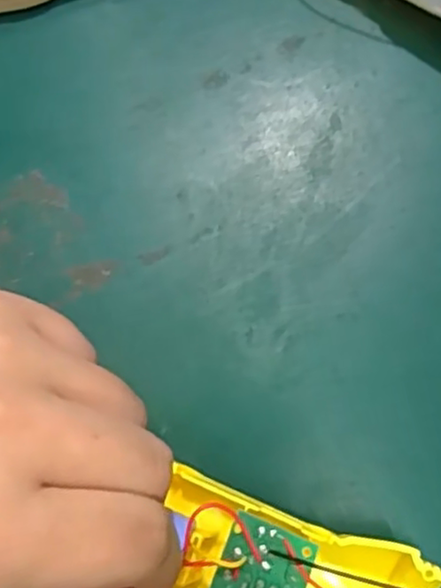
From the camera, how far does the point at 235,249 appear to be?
24.1cm

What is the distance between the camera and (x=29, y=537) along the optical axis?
134 millimetres

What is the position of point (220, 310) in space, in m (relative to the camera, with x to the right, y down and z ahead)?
(0.000, 0.005, 0.237)

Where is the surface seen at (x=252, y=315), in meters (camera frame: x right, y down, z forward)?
(0.012, 0.007, 0.235)

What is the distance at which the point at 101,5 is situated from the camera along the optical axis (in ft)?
0.881

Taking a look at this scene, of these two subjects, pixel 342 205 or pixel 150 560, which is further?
pixel 342 205

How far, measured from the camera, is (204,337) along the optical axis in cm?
23.5

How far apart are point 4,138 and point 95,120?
0.037m

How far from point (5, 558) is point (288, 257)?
0.463ft

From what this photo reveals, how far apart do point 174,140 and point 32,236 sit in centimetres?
6.7

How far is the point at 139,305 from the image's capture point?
23.8 cm

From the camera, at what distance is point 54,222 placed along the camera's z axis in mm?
247

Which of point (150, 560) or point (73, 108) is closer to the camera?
point (150, 560)

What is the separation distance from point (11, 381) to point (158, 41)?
0.173 m

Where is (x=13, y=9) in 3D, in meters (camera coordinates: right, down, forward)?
(-0.090, -0.124, 0.264)

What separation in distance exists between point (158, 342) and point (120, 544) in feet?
0.318

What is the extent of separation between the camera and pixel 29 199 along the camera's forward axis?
9.81 inches

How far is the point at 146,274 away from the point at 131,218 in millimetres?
24

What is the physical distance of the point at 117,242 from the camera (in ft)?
0.800

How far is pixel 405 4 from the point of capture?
0.818 ft
